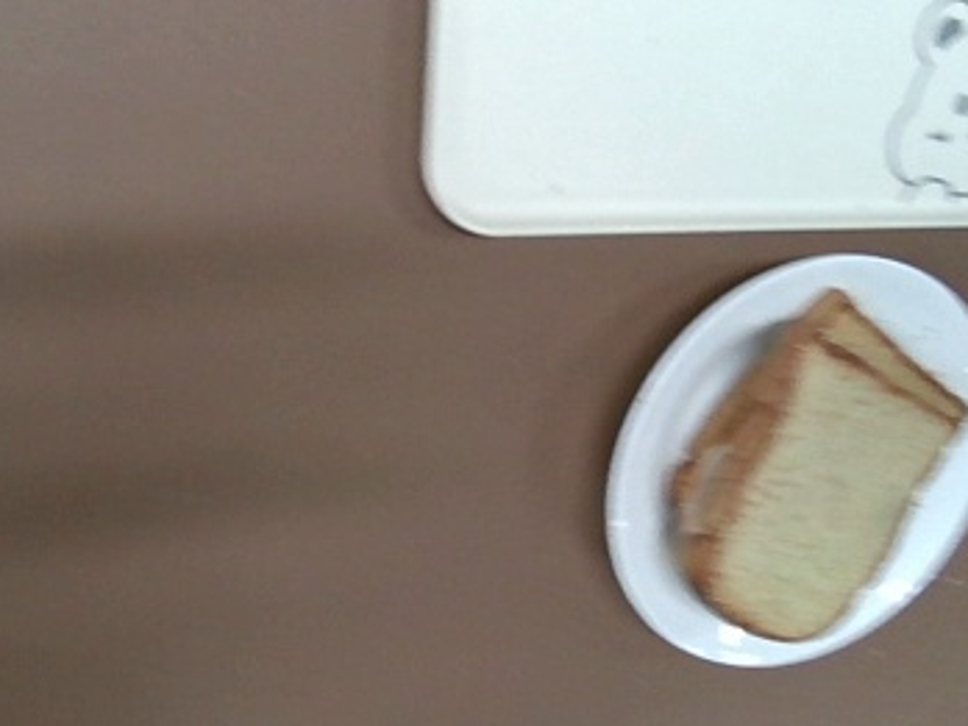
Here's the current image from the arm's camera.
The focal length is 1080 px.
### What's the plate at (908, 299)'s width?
roughly 8.7 in

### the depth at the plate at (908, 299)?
roughly 20.7 in

